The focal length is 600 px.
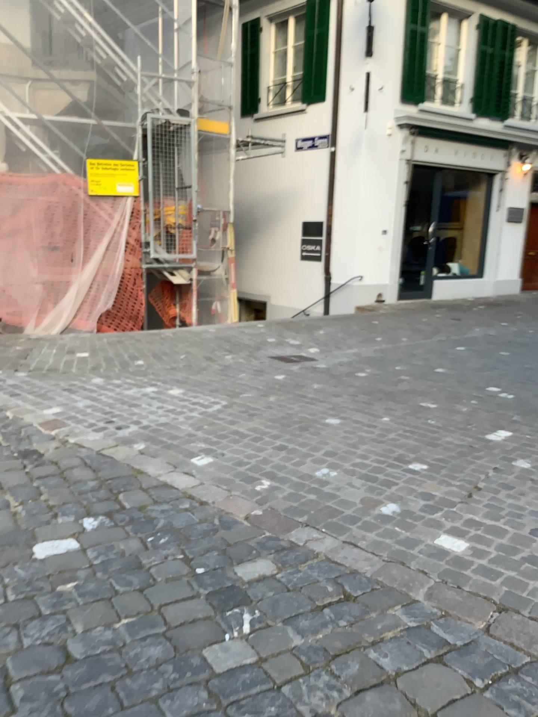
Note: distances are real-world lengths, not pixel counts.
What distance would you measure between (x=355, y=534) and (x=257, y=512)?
0.46m

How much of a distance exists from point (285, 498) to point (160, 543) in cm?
68

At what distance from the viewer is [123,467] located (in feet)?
10.4

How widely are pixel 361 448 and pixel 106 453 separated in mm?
1448

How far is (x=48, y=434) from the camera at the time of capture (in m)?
3.62

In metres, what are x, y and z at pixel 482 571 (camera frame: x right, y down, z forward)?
(0.79, 0.81, 2.22)

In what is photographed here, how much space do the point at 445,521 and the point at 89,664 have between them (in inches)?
61.6

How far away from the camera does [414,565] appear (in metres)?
2.26

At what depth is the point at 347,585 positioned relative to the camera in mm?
2139

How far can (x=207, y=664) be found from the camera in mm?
1704

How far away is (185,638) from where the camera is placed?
1812mm

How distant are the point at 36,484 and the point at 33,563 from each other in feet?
2.42

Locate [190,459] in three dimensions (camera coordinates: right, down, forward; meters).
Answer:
(-0.42, 0.60, 3.30)

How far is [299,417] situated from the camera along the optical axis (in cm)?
407

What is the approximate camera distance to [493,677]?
1.70 metres

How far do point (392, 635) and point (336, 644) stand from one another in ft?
0.61

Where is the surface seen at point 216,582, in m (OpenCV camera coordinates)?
(-0.19, 0.83, 2.15)

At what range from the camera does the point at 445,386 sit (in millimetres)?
4934
